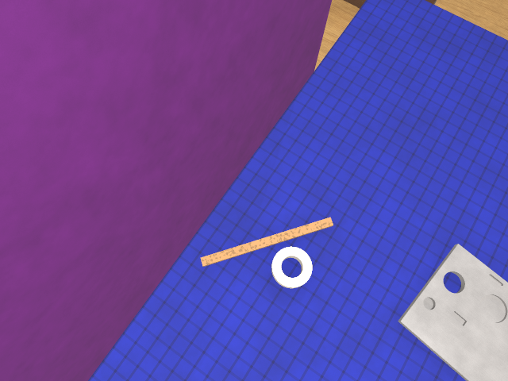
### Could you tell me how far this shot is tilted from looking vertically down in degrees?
~18°

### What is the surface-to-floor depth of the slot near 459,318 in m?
~0.005 m

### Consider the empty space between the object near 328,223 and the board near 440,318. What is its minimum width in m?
~0.160 m

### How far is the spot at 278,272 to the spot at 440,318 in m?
~0.242 m

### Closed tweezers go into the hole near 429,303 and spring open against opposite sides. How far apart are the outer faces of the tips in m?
~0.018 m

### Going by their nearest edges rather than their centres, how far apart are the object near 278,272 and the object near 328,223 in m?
~0.012 m

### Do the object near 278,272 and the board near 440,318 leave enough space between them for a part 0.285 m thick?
No

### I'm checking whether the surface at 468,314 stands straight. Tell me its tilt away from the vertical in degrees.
~89°

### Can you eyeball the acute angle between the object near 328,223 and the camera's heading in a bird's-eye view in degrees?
~73°

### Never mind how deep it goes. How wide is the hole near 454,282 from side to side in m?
~0.032 m

